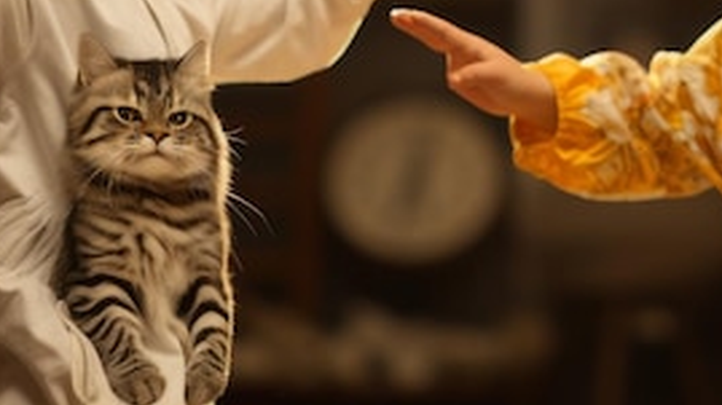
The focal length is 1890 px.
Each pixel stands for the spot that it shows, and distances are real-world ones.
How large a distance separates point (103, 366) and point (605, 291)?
2.60m

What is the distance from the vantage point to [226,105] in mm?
4547

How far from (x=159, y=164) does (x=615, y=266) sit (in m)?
2.54

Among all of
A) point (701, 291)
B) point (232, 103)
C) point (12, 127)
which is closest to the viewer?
point (12, 127)

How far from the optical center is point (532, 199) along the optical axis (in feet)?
13.3

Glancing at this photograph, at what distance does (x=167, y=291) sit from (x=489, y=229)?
3075 mm

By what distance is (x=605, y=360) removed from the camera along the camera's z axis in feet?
12.6

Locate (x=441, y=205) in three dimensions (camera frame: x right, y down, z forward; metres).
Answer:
(0.19, 0.01, 4.35)

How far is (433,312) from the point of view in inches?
177

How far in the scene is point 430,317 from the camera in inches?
177

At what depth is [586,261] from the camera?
3.85 m

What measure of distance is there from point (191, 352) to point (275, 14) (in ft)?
0.97

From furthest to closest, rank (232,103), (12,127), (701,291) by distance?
(232,103) → (701,291) → (12,127)

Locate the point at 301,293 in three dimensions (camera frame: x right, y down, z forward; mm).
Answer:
(-129, 201, 4179)

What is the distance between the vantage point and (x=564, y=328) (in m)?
3.96

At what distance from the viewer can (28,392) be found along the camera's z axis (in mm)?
1322

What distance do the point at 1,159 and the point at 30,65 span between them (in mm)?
73

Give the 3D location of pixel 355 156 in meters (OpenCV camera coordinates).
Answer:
(-0.01, -0.11, 4.36)

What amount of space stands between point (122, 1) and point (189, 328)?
0.25 meters

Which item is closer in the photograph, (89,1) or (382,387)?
(89,1)

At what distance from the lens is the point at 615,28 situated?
14.2ft

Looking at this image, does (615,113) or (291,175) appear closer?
(615,113)
